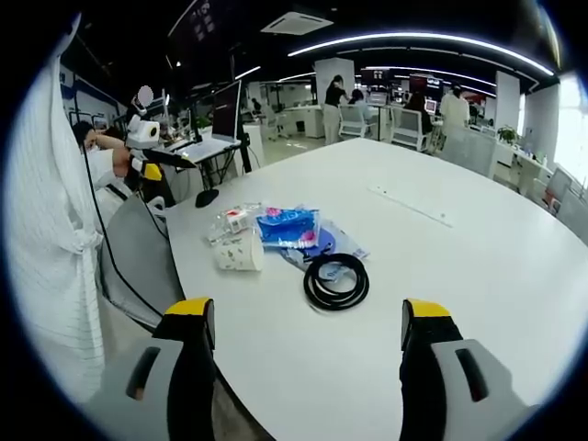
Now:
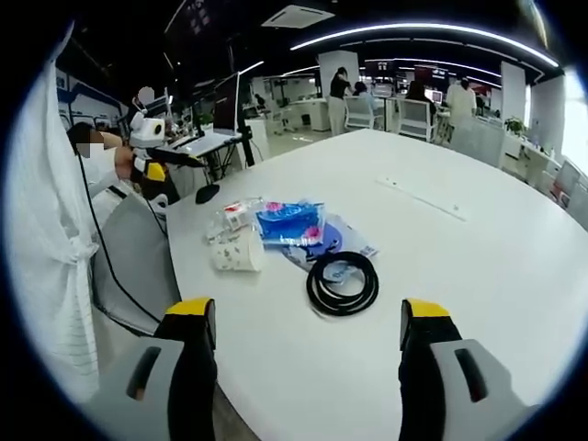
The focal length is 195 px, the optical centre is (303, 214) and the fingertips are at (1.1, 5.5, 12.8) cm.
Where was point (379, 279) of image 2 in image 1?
[369, 278]
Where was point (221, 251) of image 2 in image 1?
[225, 252]
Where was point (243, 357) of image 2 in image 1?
[246, 351]
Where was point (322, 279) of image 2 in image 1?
[318, 278]
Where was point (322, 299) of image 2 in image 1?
[318, 295]
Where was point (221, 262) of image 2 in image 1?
[225, 262]
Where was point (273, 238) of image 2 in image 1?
[272, 241]
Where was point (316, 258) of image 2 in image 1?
[312, 259]
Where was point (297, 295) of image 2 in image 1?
[295, 293]
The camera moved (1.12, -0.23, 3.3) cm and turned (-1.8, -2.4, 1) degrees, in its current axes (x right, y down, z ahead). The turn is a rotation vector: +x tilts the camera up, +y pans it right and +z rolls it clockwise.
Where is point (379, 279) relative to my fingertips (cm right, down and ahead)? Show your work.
In image 1: (369, 278)
Lens distortion: small
Without the rotation = (369, 278) rotated by (1.8, 2.4, -1) degrees = (379, 271)
Parallax in y = 271 - 279 = -8 px, too small to triangulate
Estimated depth ≈ 28.6 cm
Right of the camera ≈ 12.3 cm
Down from the camera ≈ 10.4 cm
Offset = (right, down, depth) - fingertips = (12.3, 10.4, 28.6) - (1.1, 5.5, 12.8) = (11.2, 4.9, 15.8) cm
Between the fingers? no
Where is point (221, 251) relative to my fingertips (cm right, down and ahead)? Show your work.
In image 1: (225, 252)
Lens distortion: small
Without the rotation = (225, 252) rotated by (1.8, 2.4, -1) degrees = (235, 246)
Parallax in x = 235 - 221 = 14 px
Pixels from centre = 235 - 303 = -68 px
Depth = (focal length * move right - pixels from centre * move ahead) / parallax = (195 * 1.12 - (-68) * 3.3) / 14 = (218.4 - (-224.4)) / 14 = 442.8 / 14 = 31.6 cm
Right of the camera ≈ -14.4 cm
Down from the camera ≈ 6.4 cm
Offset = (right, down, depth) - fingertips = (-14.4, 6.4, 31.6) - (1.1, 5.5, 12.8) = (-15.5, 0.9, 18.8) cm
Between the fingers? no
